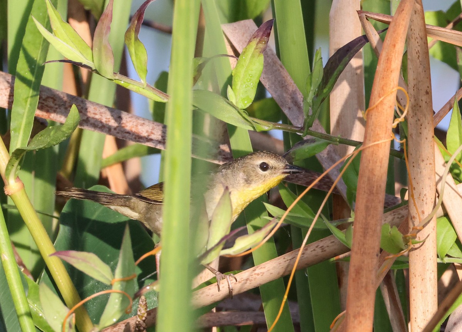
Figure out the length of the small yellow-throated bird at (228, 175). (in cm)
The length of the small yellow-throated bird at (228, 175) is about 12.0 cm.

